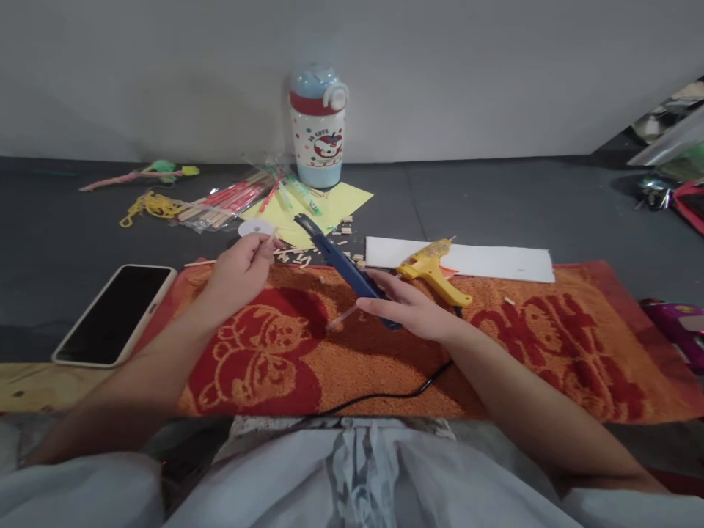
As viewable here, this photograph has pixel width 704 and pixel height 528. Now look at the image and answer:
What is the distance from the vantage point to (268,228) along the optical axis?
33.0 centimetres

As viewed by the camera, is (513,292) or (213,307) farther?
(513,292)

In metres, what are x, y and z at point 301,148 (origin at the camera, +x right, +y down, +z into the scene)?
(-0.079, -0.236, 0.358)

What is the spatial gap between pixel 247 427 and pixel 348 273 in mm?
339

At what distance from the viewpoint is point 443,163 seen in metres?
0.522

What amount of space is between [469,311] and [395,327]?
0.154 metres

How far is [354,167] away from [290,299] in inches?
15.53

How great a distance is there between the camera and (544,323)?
33.3cm

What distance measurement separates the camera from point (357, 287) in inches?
9.36

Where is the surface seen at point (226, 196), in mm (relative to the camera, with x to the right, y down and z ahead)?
(-225, -160, 398)

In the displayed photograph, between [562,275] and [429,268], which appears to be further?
[562,275]

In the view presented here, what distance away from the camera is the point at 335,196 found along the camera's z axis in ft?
1.423

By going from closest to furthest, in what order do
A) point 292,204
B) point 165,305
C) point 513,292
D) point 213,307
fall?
point 213,307 → point 165,305 → point 513,292 → point 292,204

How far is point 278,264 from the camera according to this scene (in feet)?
1.125

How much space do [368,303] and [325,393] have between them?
0.508ft

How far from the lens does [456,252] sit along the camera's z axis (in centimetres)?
36.4

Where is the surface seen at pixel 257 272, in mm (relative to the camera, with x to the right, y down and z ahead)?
(-100, 11, 235)

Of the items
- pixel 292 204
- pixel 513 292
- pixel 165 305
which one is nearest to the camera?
pixel 165 305

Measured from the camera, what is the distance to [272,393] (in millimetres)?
253

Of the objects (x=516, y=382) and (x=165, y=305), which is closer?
(x=516, y=382)

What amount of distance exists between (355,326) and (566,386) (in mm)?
257

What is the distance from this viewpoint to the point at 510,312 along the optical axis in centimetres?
33.5

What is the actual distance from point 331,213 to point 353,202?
2.14 inches
